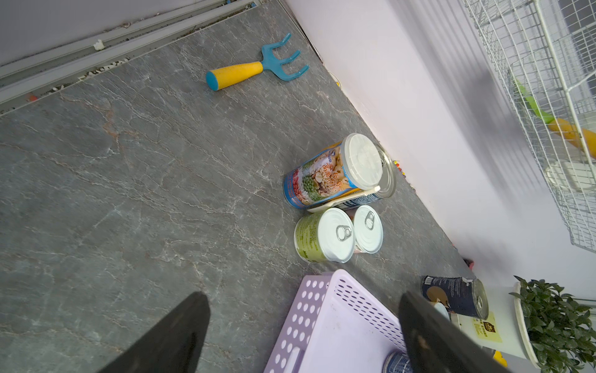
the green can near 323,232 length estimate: 0.09 m
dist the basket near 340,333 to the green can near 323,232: 0.17 m
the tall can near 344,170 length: 0.15 m
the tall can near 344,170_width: 0.06 m
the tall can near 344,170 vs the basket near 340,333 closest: the tall can
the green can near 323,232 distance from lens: 0.30 m
